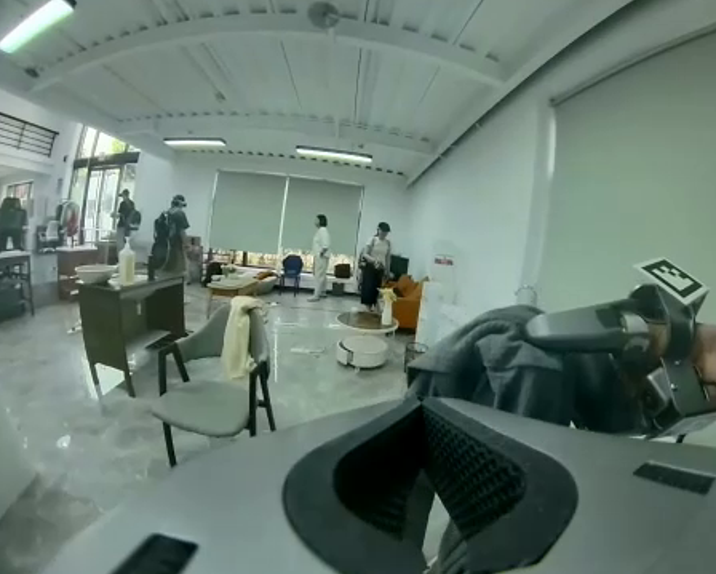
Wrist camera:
Camera distance of the spot at (274, 112)? I need it in metres. Format: JSON
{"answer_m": 3.05}

Camera distance of the spot at (243, 223)? I need it in metres. Format: JSON
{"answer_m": 4.99}

Camera distance of the spot at (501, 133)? I need it in metres. Format: JSON
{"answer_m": 1.82}

Camera distance of the spot at (467, 240)? I need it in metres. Format: JSON
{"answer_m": 2.37}

Camera distance of the spot at (422, 279)? I need it in metres. Format: JSON
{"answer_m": 3.75}

Camera distance of the spot at (425, 266)? I need it in metres. Format: JSON
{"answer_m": 3.66}

Distance of the spot at (328, 362) from the lens? I need it in metres. Format: JSON
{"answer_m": 2.38}

What distance separates the spot at (274, 112) from the spot at (328, 362)? I need it in metres. Format: JSON
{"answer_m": 3.41}

